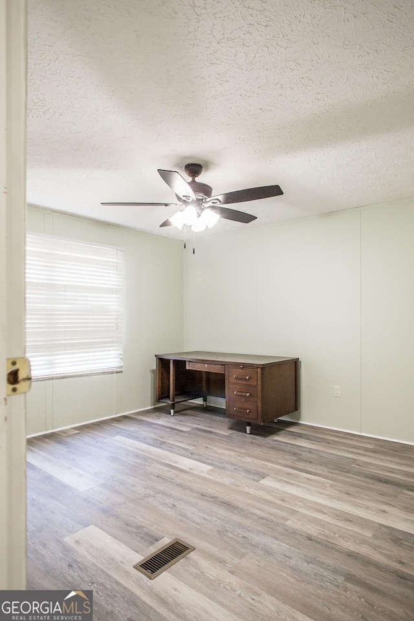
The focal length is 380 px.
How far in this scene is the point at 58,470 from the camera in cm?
297

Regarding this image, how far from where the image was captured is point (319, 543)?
2.01 meters

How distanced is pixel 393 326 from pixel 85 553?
10.3 feet

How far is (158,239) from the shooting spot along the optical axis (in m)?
5.11

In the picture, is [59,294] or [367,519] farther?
[59,294]

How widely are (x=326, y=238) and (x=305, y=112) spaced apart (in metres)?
2.13

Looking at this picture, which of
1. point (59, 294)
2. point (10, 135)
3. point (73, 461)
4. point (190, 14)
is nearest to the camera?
point (10, 135)

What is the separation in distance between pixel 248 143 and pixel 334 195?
4.50 ft

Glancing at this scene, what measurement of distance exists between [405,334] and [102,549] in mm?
3073

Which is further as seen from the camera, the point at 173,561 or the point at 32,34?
the point at 173,561

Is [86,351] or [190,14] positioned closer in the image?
[190,14]

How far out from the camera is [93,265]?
14.2 feet

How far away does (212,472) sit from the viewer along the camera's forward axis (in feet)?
9.59

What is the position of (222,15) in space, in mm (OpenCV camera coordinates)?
(58, -1118, 1445)

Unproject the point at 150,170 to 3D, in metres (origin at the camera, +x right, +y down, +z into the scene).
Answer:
(-0.44, -1.08, 2.93)

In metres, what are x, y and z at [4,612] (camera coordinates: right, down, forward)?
(-0.57, 0.85, 1.07)

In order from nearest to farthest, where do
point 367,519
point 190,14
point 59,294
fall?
1. point 190,14
2. point 367,519
3. point 59,294

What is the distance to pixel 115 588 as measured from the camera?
1666mm

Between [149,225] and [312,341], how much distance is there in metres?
2.32

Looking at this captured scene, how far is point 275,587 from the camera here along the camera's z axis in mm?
1682

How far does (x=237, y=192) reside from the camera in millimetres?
2633

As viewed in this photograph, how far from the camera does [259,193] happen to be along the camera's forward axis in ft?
8.49

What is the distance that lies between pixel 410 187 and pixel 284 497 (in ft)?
8.93
